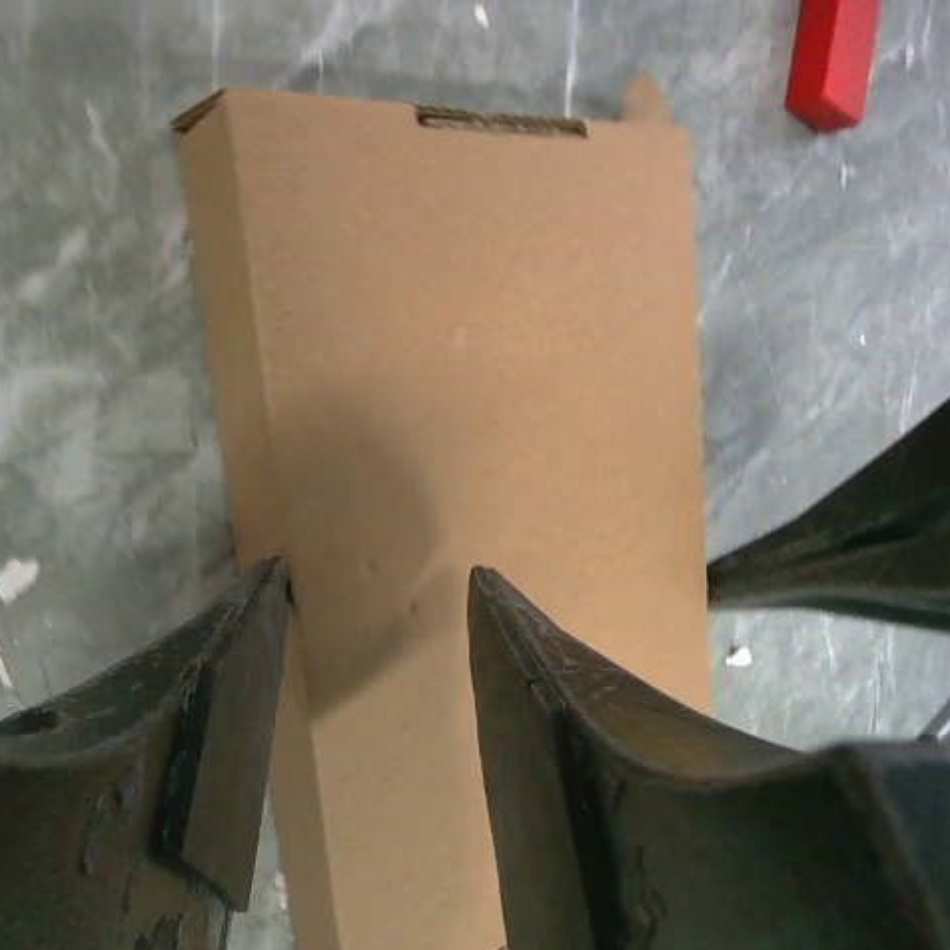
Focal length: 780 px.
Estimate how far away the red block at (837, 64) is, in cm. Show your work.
True span ≈ 2.9 cm
Endpoints: (792, 58), (869, 69)
Span in the image = √((869 − 792)² + (69 − 58)²) = 78 px
Depth = focal length × true span / span in the image = 780 × 2.9 / 78 = 29.0 cm
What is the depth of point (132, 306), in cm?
16.0
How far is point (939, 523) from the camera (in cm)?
17.9
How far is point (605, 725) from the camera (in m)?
0.08
